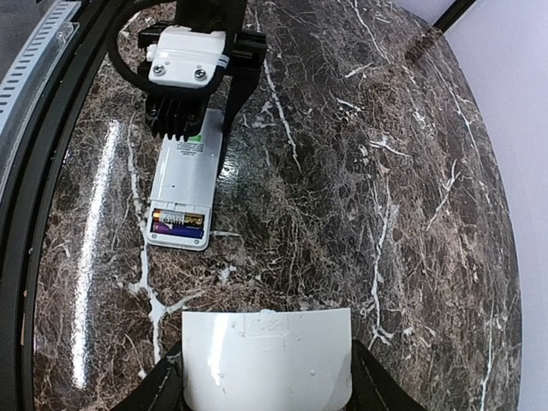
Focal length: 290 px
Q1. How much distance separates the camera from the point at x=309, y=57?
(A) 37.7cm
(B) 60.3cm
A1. A

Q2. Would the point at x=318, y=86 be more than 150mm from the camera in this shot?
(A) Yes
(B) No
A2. A

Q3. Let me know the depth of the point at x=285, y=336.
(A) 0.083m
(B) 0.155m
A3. A

